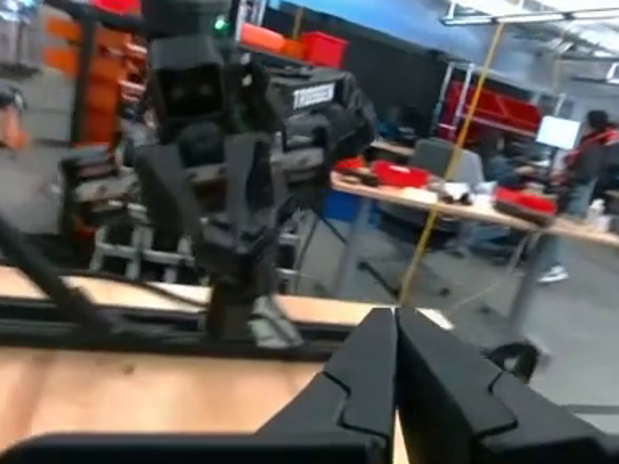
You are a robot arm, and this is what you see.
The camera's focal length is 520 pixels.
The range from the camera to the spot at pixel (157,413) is 0.47 m.
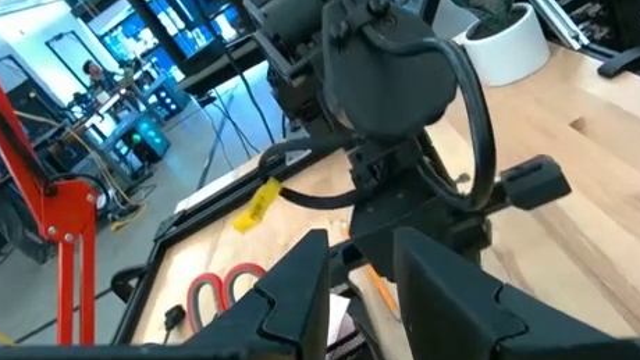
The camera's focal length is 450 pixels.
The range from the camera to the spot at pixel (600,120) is 0.46 m.
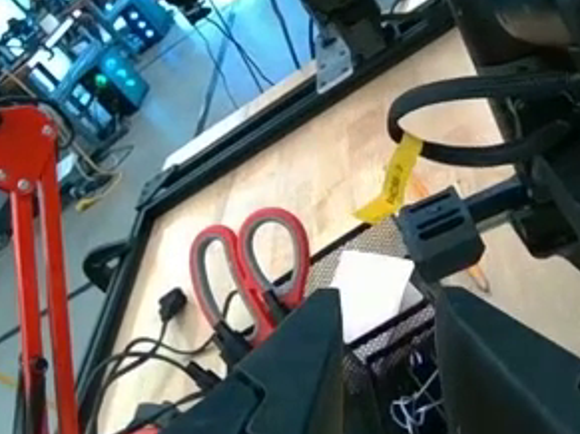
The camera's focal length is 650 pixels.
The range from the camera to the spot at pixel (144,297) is 0.71 m.
